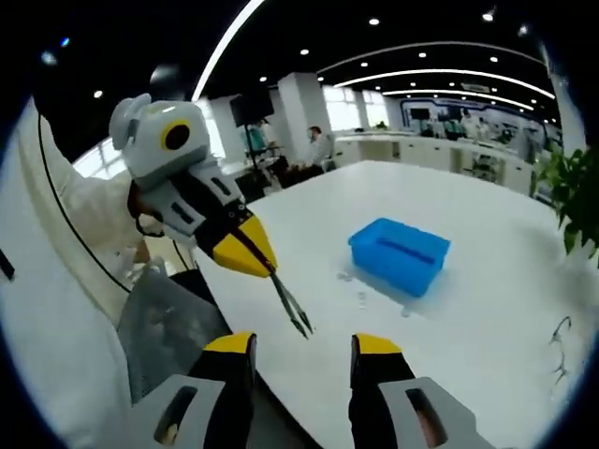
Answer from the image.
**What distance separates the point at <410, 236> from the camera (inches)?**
14.0 inches

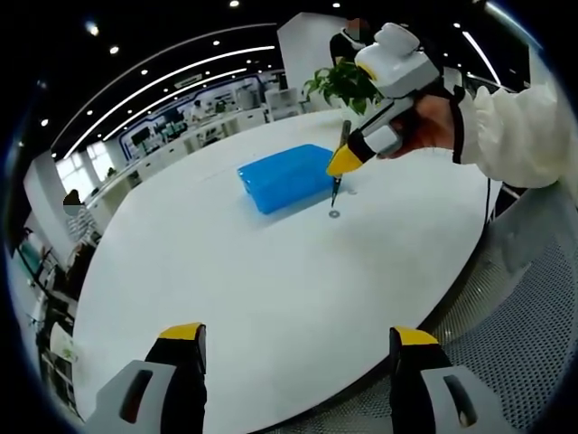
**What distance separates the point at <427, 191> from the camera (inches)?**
11.3 inches

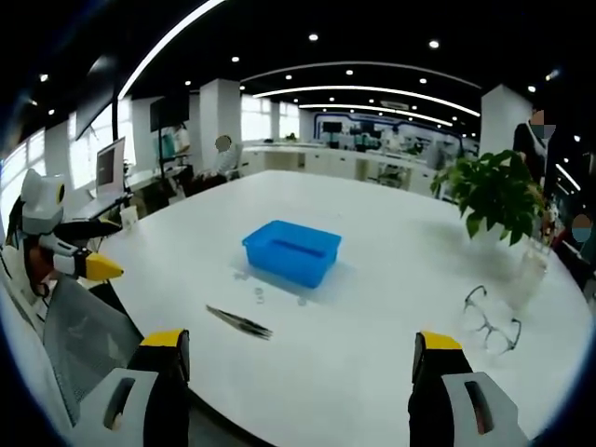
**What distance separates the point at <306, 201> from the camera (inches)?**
28.4 inches

